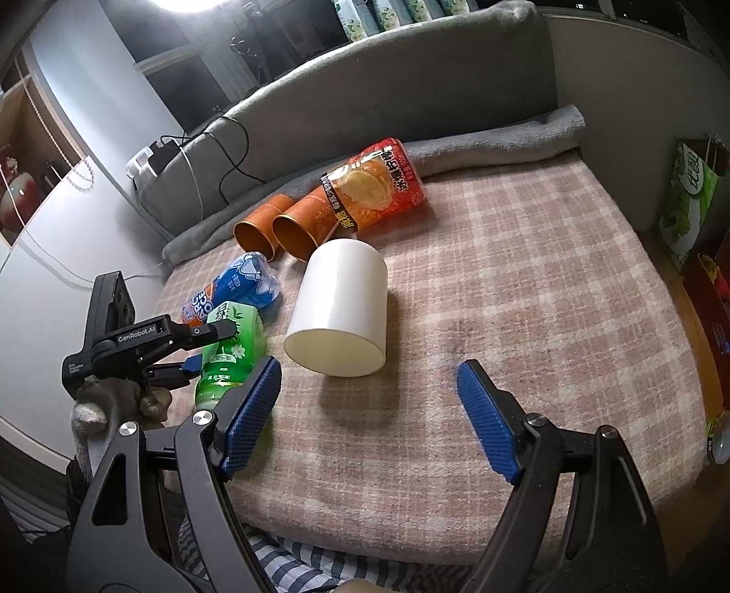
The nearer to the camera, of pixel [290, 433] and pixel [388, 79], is pixel [290, 433].
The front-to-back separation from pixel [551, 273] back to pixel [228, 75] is 61.1 centimetres.
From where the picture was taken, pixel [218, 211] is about 50.7 centimetres away.
